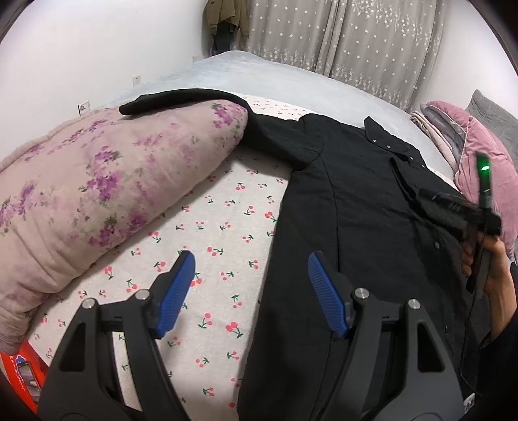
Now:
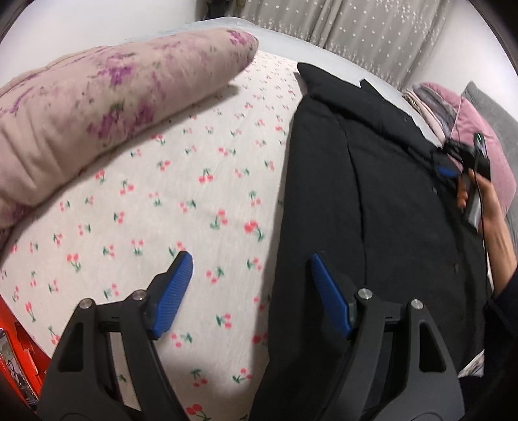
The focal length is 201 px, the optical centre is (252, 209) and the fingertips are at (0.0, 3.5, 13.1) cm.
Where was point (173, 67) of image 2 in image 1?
[156, 172]
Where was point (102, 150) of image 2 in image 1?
[106, 251]
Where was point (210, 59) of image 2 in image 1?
[193, 153]
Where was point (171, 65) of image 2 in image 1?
[154, 170]
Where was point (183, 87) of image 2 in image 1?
[169, 189]
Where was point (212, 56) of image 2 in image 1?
[195, 149]
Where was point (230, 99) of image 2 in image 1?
[222, 179]
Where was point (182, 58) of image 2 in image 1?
[163, 160]
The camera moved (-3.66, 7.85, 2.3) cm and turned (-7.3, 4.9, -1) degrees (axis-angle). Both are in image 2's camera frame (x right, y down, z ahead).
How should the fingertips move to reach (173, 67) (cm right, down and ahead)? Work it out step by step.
Same point in image 1: (156, 172)
Lens distortion: too large to triangulate
Depth by eye ≈ 15.0 cm
Right of the camera ≈ -7.7 cm
Down from the camera ≈ -13.9 cm
From the fingertips = (right, down, depth) − fingertips = (-7.7, -13.9, 15.0) − (0.0, 3.5, 13.1) = (-7.7, -17.4, 1.9) cm
Between the fingers? no
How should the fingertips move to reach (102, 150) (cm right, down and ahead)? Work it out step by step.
Same point in image 1: (106, 251)
Lens distortion: too large to triangulate
Depth by eye ≈ 14.7 cm
Right of the camera ≈ -14.5 cm
Down from the camera ≈ -5.7 cm
From the fingertips = (right, down, depth) − fingertips = (-14.5, -5.7, 14.7) − (0.0, 3.5, 13.1) = (-14.5, -9.2, 1.6) cm
Between the fingers? no
